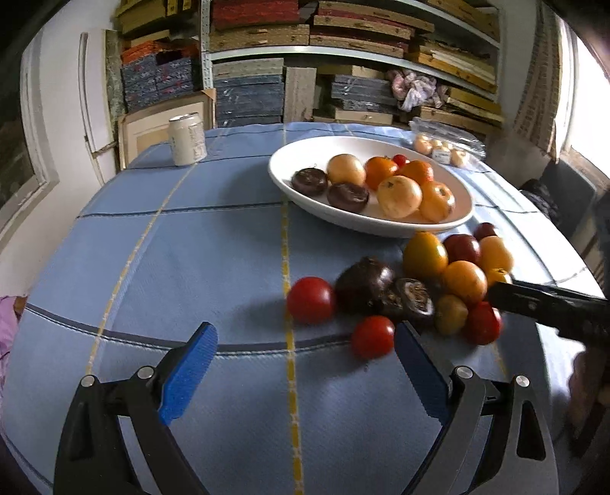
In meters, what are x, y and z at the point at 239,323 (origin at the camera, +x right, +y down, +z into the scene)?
(-0.046, 0.044, 0.151)

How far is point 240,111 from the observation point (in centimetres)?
110.9

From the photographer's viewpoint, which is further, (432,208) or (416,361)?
(432,208)

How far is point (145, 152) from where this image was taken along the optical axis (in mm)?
420

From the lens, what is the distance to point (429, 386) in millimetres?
69

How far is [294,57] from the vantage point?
962 millimetres

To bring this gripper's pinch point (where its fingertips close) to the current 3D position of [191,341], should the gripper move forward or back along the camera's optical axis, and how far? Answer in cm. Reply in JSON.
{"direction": "back", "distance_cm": 4.3}

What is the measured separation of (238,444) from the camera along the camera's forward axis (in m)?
0.094

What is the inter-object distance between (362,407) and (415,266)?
108 mm

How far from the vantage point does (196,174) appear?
32.0cm

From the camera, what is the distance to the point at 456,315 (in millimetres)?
134

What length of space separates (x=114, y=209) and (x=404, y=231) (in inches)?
14.14

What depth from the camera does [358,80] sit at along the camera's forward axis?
101.5cm

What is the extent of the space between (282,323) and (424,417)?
11.3cm

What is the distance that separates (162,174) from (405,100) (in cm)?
126.4

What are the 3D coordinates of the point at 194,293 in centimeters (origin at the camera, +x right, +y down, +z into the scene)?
(-8.7, 2.7, 16.7)

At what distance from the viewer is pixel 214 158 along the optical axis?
1.200 feet

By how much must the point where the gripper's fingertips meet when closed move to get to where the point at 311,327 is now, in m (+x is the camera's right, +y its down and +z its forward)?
(0.004, 0.011, 0.021)

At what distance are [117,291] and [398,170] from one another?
32.6 cm

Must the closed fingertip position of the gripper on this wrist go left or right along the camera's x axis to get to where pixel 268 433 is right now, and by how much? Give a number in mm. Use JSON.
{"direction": "left", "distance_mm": 20}

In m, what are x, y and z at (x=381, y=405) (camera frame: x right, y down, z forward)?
(0.044, 0.086, 0.113)

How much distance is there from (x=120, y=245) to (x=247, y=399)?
0.703 feet

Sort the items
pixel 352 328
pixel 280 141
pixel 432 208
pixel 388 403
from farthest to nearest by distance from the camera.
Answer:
pixel 280 141, pixel 432 208, pixel 352 328, pixel 388 403

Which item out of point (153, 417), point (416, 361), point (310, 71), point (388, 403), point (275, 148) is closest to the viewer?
point (153, 417)

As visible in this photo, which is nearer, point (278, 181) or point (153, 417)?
point (153, 417)

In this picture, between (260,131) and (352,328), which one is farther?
(260,131)

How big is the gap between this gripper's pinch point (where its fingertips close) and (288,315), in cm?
3.0
